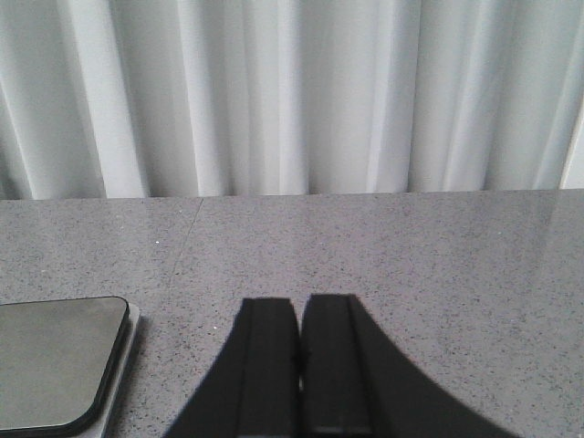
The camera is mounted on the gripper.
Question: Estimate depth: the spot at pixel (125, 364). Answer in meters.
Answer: approximately 0.383 meters

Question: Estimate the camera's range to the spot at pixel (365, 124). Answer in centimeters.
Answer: approximately 69.6 centimeters

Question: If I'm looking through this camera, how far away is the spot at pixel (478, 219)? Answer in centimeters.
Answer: approximately 63.9 centimeters

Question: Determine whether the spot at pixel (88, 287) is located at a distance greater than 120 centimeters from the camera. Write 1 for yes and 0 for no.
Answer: 0

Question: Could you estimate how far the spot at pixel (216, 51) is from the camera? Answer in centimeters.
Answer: approximately 64.5 centimeters

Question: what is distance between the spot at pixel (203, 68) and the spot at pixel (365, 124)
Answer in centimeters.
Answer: approximately 25.5 centimeters

